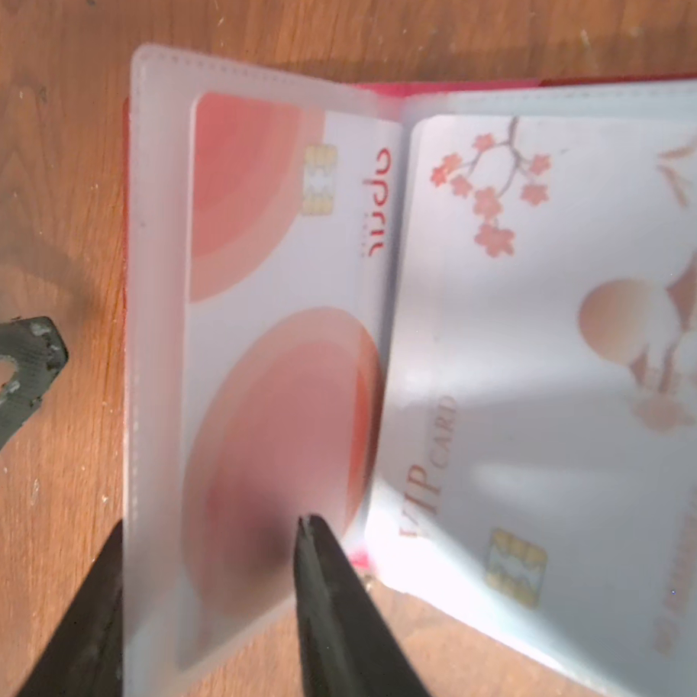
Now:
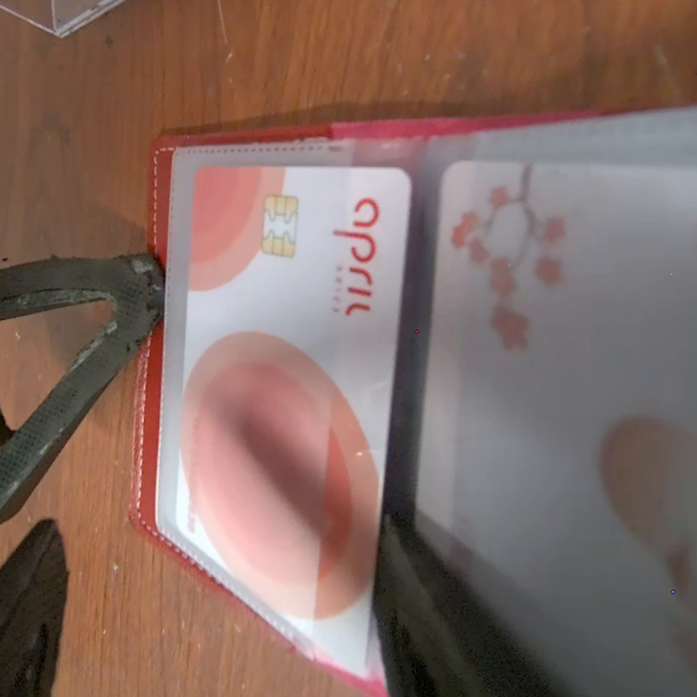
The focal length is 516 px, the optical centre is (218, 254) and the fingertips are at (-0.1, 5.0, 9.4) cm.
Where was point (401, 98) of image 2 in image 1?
[381, 64]
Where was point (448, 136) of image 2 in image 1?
[437, 95]
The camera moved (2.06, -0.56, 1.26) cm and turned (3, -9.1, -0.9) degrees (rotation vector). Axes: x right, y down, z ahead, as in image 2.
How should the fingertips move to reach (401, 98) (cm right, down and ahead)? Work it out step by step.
In image 1: (381, 64)
Lens distortion: small
Without the rotation = (381, 64) rotated by (-3, 9.1, 0.9) degrees = (476, 86)
Parallax in x = 476 - 401 = 75 px
Pixels from centre = 476 - 218 = 258 px
Depth = (focal length · move right - pixels from centre · move ahead) / parallax = (516 · 2.06 - 258 · 1.26) / 75 = (1062.96 - 325.08) / 75 = 737.88 / 75 = 9.8 cm
Right of the camera ≈ 3.5 cm
Down from the camera ≈ -2.8 cm
Offset = (right, down, depth) - fingertips = (3.5, -2.8, 9.8) - (-0.1, 5.0, 9.4) = (3.6, -7.8, 0.4) cm
Between the fingers? no
